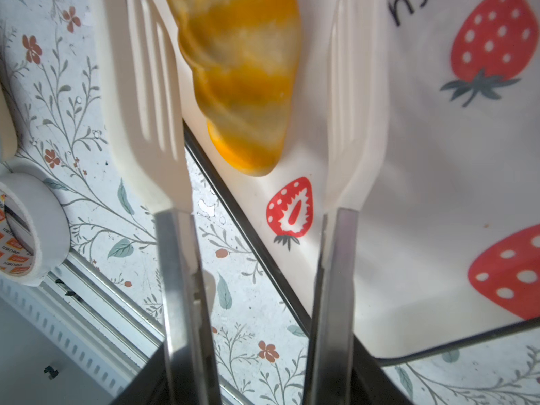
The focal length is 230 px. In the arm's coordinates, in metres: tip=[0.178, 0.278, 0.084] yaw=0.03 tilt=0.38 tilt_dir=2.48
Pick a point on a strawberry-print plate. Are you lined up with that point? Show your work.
Strawberry-print plate: at (433, 156)
Spot straight below the gripper: (286, 256)
Offset right in the picture ≈ 0.076 m
Offset up in the picture ≈ 0.062 m
Picture right, in the arm's axes = (cos(yaw), sin(yaw)) = (cos(0.03), sin(0.03)) = (1.000, 0.030)
Picture up, in the arm's axes = (-sin(yaw), cos(yaw)) = (-0.030, 1.000)
Move = offset right × picture right + offset up × picture up = 0.076 × (1.000, 0.030) + 0.062 × (-0.030, 1.000) = (0.074, 0.064) m
Goal = tip + move = (0.178, 0.278) + (0.074, 0.064) = (0.252, 0.342) m
Length of the move = √(0.074² + 0.064²) = 0.098 m
Lined up (within 0.02 m)? 0.098 ≥ 0.02, so no
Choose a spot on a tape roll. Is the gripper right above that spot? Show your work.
Tape roll: at (12, 226)
Spot straight below the gripper: (286, 256)
Offset right in the picture ≈ -0.284 m
Offset up in the picture ≈ -0.013 m (as if seen from straight overhead; perspective puts the point's pixel above the landing spot)
Picture right, in the arm's axes = (cos(yaw), sin(yaw)) = (cos(0.03), sin(0.03)) = (1.000, 0.030)
Picture up, in the arm's axes = (-sin(yaw), cos(yaw)) = (-0.030, 1.000)
Move = offset right × picture right + offset up × picture up = -0.284 × (1.000, 0.030) + (-0.013) × (-0.030, 1.000) = (-0.284, -0.022) m
Goal = tip + move = (0.178, 0.278) + (-0.284, -0.022) = (-0.106, 0.256) m
Length of the move = √((-0.284)² + (-0.022)²) = 0.285 m
Lined up (within 0.02 m)? 0.285 ≥ 0.02, so no
